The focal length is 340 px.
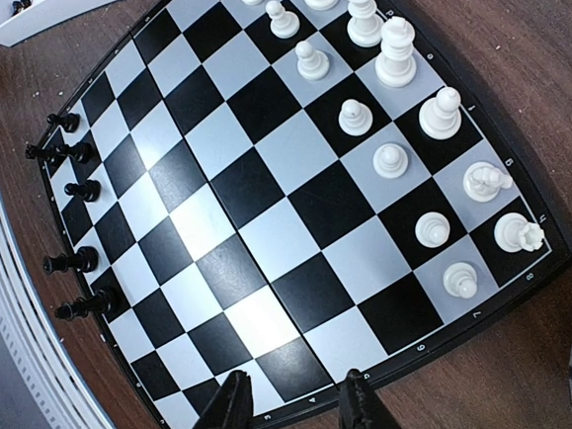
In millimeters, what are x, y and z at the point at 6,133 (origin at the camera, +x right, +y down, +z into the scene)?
(-322, -89, 284)

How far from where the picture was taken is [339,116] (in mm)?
155

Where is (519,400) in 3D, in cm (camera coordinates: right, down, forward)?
(13.4, 10.9, 14.1)

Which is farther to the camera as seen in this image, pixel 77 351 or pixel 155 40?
pixel 77 351

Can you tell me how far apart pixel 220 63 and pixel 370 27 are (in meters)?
0.086

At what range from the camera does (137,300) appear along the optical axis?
0.196m

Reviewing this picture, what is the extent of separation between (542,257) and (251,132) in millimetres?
159

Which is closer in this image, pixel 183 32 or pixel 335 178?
pixel 335 178

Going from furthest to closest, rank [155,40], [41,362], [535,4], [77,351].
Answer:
[41,362] → [77,351] → [155,40] → [535,4]

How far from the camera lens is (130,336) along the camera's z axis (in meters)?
0.200

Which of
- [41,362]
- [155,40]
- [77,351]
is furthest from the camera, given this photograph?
[41,362]

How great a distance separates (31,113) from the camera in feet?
0.869

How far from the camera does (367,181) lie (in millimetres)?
152

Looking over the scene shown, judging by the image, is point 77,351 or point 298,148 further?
point 77,351

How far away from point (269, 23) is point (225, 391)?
175mm

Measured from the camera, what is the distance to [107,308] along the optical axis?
0.197 metres

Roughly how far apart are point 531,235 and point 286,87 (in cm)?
13.3

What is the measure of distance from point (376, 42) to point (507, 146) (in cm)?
8.0

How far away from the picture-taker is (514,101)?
0.142m

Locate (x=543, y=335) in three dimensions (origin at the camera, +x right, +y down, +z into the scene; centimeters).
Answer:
(14.1, 6.8, 13.8)

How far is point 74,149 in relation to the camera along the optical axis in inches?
8.10

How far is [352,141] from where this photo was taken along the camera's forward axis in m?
0.153

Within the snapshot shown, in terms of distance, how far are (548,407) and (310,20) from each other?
264 mm
